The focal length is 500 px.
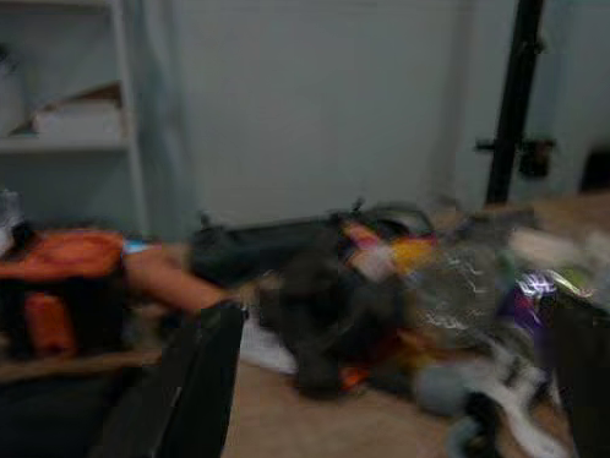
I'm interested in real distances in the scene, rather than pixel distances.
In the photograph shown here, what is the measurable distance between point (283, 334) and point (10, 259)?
0.197 metres

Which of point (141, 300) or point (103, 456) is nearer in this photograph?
point (103, 456)

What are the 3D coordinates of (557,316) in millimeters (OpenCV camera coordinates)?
(50, 18, 96)

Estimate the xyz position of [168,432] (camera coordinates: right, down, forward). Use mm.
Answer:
(-18, 27, 68)

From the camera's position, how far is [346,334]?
1.114 feet

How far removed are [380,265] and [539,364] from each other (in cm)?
13.6

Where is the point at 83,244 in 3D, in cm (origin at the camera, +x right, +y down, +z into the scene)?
(-16.2, 1.1, 37.9)

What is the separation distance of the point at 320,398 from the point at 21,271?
0.722 feet

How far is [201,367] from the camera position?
0.267 feet

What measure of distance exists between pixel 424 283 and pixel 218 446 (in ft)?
0.862

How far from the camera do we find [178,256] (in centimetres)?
49.3

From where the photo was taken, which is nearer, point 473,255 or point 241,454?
point 241,454

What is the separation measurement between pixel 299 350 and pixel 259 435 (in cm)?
6.1

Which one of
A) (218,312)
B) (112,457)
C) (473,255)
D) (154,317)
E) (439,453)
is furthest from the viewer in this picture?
(154,317)

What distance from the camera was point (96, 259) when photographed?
0.362m

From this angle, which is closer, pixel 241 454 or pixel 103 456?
pixel 103 456

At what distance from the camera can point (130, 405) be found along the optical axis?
0.239ft

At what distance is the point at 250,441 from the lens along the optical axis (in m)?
0.320

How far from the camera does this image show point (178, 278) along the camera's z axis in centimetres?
44.6

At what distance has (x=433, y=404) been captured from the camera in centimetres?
32.5

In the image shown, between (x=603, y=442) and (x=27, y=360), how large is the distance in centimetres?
38.4

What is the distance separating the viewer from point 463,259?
334mm

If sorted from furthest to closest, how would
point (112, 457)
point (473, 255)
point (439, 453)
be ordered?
point (473, 255)
point (439, 453)
point (112, 457)
